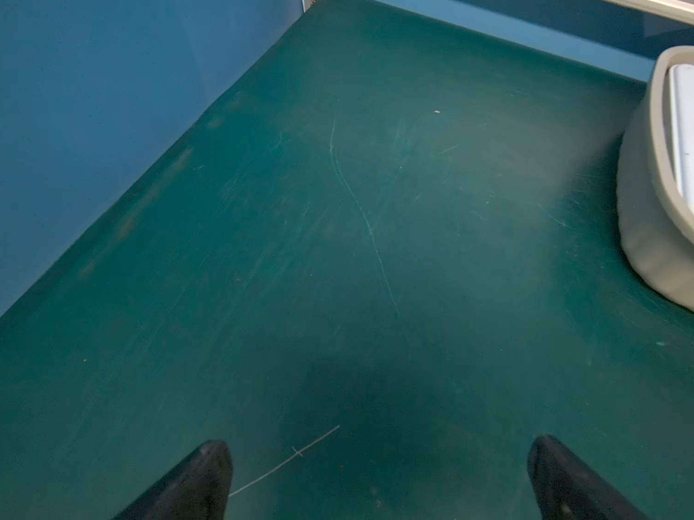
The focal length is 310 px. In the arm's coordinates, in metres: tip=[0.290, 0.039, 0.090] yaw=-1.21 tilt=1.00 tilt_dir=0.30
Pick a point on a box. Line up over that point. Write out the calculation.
Box: pixel (663, 167)
Going straight down, the gripper lands at: (369, 437)
Offset right in the picture ≈ 0.183 m
Offset up in the picture ≈ 0.142 m
Picture right, in the arm's axes = (cos(yaw), sin(yaw)) = (cos(-1.21), sin(-1.21)) = (0.353, -0.936)
Picture up, in the arm's axes = (-sin(yaw), cos(yaw)) = (0.936, 0.353)
Move = offset right · picture right + offset up · picture up = 0.183 · (0.353, -0.936) + 0.142 · (0.936, 0.353) = (0.198, -0.121) m
New position = tip + move = (0.290, 0.039) + (0.198, -0.121) = (0.488, -0.082) m
Distance to move = √(0.198² + (-0.121)²) = 0.232 m
Already lined up (within 0.02 m)? 0.232 ≥ 0.02, so no
